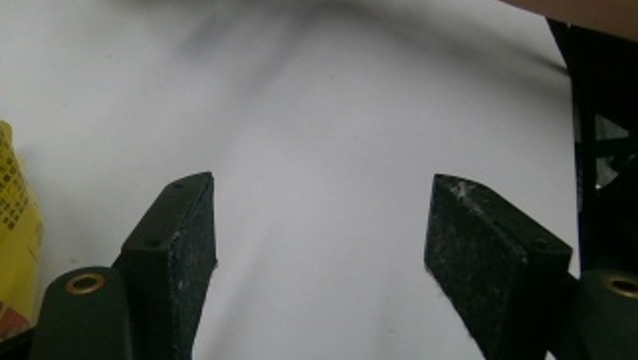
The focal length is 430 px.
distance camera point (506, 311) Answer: Depth: 7.6 centimeters.
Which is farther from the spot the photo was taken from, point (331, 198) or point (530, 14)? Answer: Point (530, 14), I'd say.
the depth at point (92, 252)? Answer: 15.7 centimeters from the camera.
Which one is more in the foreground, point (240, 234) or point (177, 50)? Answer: Going with point (240, 234).
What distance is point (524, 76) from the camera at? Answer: It's about 33.4 centimeters away.
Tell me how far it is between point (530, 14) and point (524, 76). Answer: About 9.3 centimeters apart.
